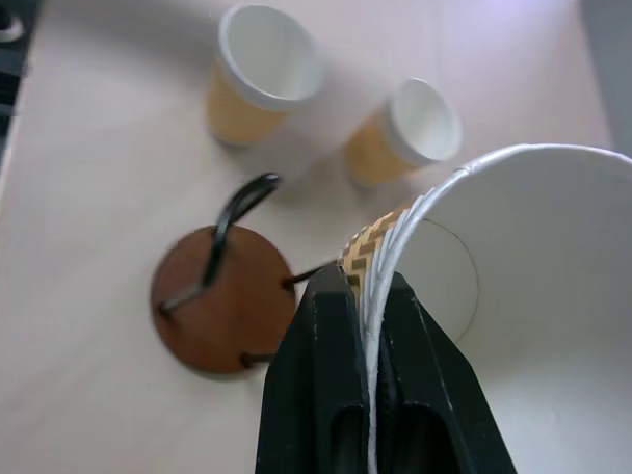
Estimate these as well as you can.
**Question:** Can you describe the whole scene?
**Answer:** A black gripper is pinching the edge of a paper cup that is white inside and has a patterned tan outside. Behind it on a pale surface are two tan-yellow paper cups with white insides. Beside them is a round, reddish-brown object with dark prongs sticking out of it.

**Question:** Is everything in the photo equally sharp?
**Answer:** No, the rim near the gripper is fairly clear, while the background is blurry.

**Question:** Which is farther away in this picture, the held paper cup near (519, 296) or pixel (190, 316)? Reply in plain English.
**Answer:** Comparing pixel (190, 316) and the held paper cup near (519, 296), the more distant object is pixel (190, 316).

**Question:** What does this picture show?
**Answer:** A black gripper holds the rim of a white-lined paper cup above a pale surface, with two more paper cups and a round brown object with dark prongs nearby.

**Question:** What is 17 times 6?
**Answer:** 17 times 6 is 102.

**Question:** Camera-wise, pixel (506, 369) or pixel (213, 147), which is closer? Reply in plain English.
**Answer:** Weighing pixel (506, 369) against pixel (213, 147) for camera distance, the nearer is pixel (506, 369).

